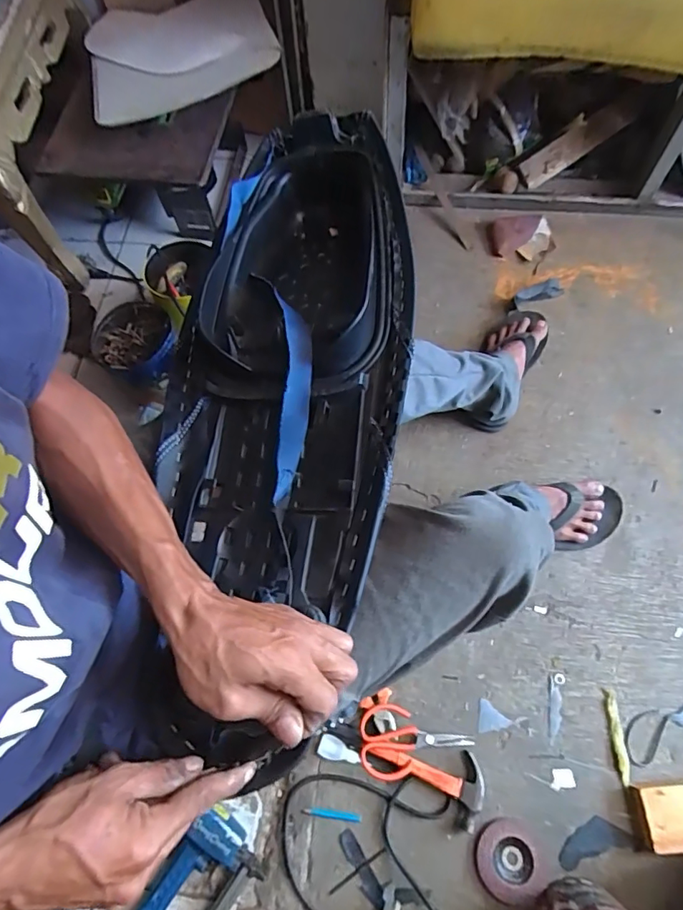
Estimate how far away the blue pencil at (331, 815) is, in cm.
75.5
